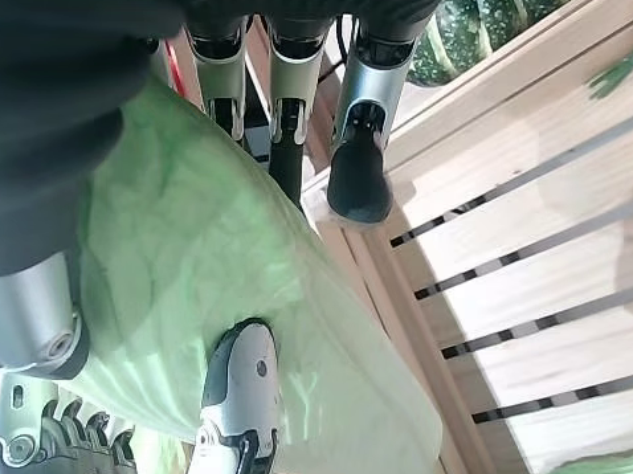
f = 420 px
Assess if the surface at [107, 73] is at a larger distance from the camera than the surface at [302, 233]. (Y/N)
Answer:
N
Depth comparison between the surface at [288, 448] and the surface at [570, 363]: which is farther?
Answer:
surface at [570, 363]
How much distance separates the camera from the surface at [429, 224], in centimeters?
Answer:
57
Estimate, in the real 3D scene, the distance from the surface at [107, 73] to the surface at [429, 224]. I need it in centimeters.
Answer:
54
What is the distance between the camera and the surface at [64, 470], in centimeters?
Answer:
13
So how far away from us is the surface at [294, 454] in this picture, in centimeters?
Answer:
13
